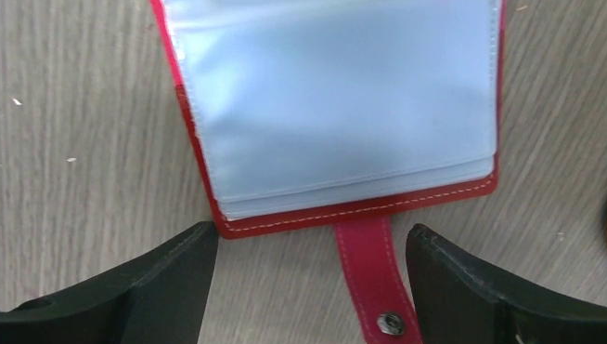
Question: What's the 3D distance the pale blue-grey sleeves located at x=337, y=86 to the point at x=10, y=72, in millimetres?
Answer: 101 millimetres.

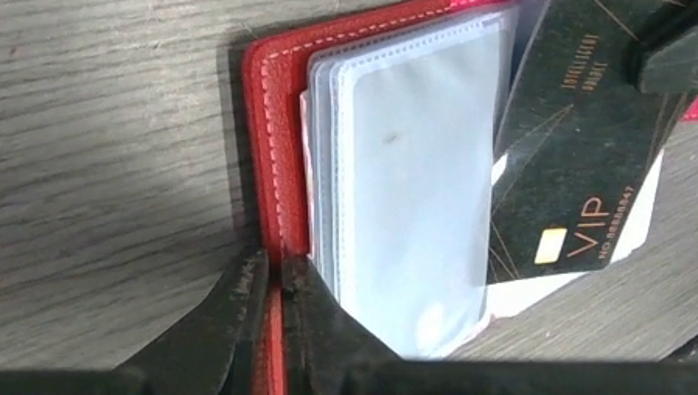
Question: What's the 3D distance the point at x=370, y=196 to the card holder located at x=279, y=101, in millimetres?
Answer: 31 millimetres.

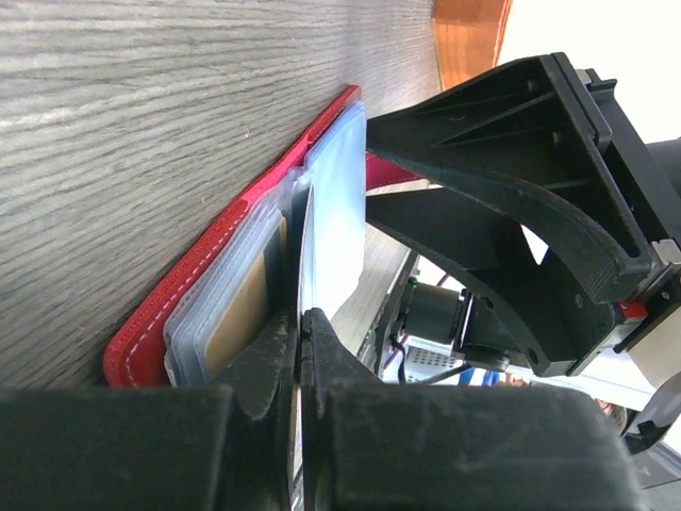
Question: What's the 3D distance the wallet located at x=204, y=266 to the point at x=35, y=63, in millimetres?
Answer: 56 millimetres.

